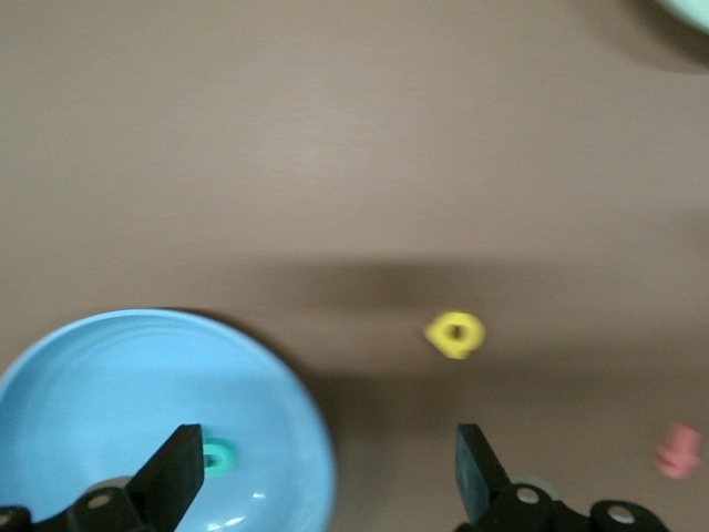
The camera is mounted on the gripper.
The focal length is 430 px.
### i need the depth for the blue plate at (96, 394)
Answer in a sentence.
Measured from the camera, the blue plate at (96, 394) is 258 millimetres away.

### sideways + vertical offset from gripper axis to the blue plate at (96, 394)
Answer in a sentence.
It's 148 millimetres to the left and 20 millimetres down in the gripper's frame.

